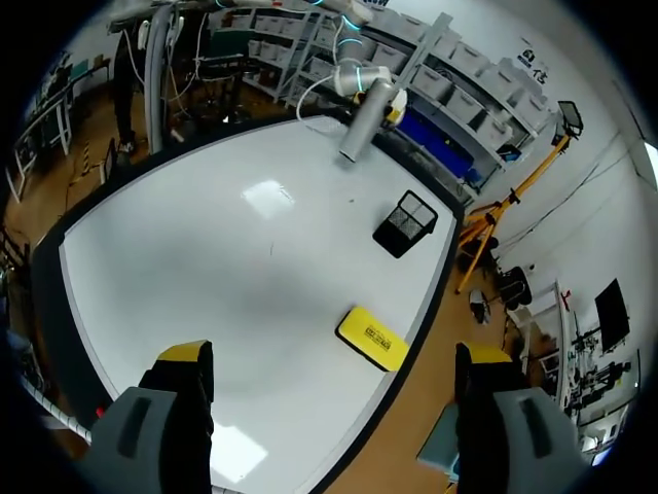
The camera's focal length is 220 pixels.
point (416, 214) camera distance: 15.7 in
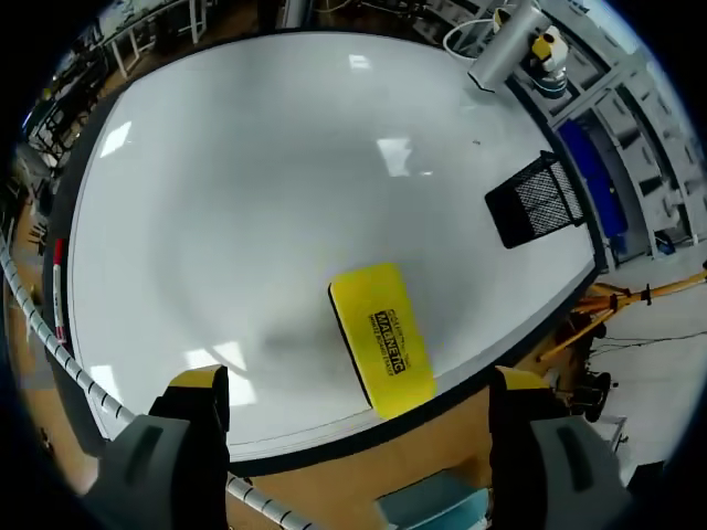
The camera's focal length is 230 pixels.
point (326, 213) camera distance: 7.4 in
